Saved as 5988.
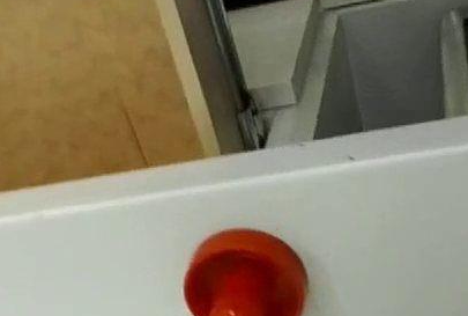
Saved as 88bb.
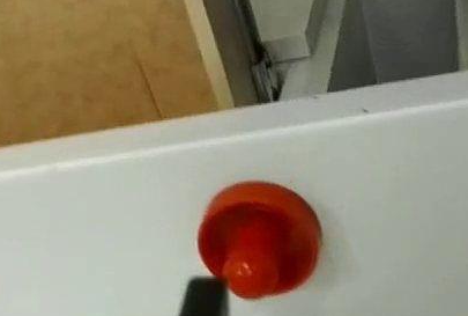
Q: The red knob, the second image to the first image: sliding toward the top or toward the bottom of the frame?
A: toward the bottom
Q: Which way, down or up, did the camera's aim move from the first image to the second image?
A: down
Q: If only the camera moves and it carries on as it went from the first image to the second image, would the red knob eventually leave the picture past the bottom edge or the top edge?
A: the top edge
